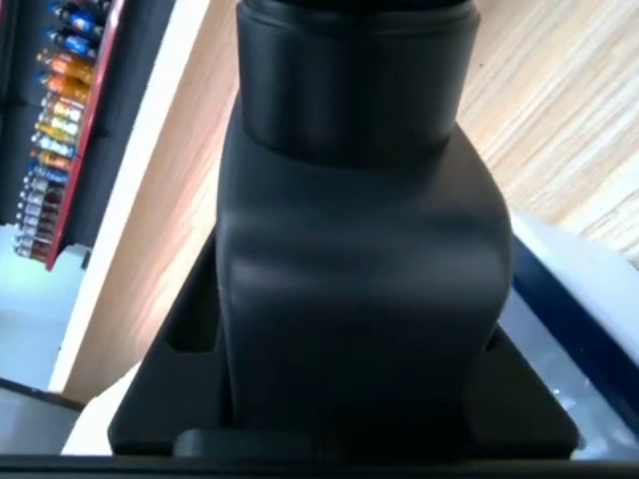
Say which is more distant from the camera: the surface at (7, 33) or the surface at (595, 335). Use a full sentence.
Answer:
From the camera's viewpoint, the farther of the surface at (7, 33) and the surface at (595, 335) is the surface at (7, 33).
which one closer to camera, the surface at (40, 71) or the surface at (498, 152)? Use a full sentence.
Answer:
Of the surface at (40, 71) and the surface at (498, 152), nearest the camera position is the surface at (498, 152).
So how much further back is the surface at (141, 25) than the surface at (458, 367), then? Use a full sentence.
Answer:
The depth of the surface at (141, 25) minus the depth of the surface at (458, 367) comes out to 1.583m.
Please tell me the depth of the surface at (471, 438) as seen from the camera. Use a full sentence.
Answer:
From where the picture was taken, the surface at (471, 438) is about 0.070m away.
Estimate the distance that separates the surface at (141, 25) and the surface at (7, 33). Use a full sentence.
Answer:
The real-world distance between the surface at (141, 25) and the surface at (7, 33) is approximately 0.521m.
